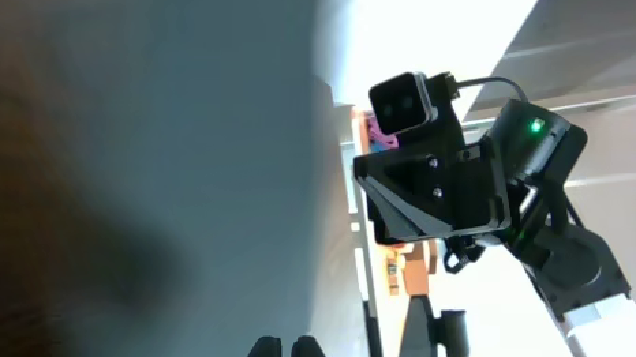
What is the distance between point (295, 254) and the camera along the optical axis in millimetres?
561

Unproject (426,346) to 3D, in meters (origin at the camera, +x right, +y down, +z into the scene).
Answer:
(0.577, 0.904, 2.377)

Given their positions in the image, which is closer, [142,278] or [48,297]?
[48,297]

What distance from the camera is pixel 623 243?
358.5 cm

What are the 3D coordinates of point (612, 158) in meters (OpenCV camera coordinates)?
(2.337, -0.152, 3.709)

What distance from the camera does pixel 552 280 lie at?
36.8cm

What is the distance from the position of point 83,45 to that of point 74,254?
11.6cm

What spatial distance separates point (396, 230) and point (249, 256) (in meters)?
0.161

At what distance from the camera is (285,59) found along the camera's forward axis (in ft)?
2.145

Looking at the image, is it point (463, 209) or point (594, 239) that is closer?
point (463, 209)

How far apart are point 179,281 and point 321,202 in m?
0.466

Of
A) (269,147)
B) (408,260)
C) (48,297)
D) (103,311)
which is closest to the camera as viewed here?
(48,297)

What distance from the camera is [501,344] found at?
3246 mm

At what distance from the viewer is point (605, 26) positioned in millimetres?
2651

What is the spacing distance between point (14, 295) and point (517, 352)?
3636 millimetres

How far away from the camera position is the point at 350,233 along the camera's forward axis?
97.2cm

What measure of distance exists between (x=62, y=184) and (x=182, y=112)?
14.0 centimetres

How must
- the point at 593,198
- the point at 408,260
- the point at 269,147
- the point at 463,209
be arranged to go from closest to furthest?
the point at 463,209
the point at 269,147
the point at 408,260
the point at 593,198

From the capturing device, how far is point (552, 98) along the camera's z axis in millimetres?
3558

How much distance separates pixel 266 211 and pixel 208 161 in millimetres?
133

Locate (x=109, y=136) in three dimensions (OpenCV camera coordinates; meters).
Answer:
(-0.121, -0.024, 0.250)

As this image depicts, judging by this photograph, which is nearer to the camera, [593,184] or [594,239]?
[594,239]

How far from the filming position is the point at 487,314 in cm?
329.0
